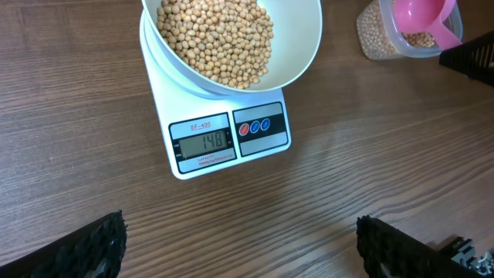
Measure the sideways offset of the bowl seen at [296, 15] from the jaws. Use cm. right by 5 cm
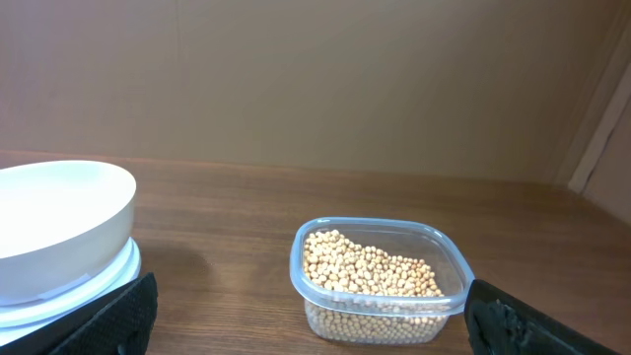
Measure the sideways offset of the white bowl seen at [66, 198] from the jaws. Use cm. left by 27 cm
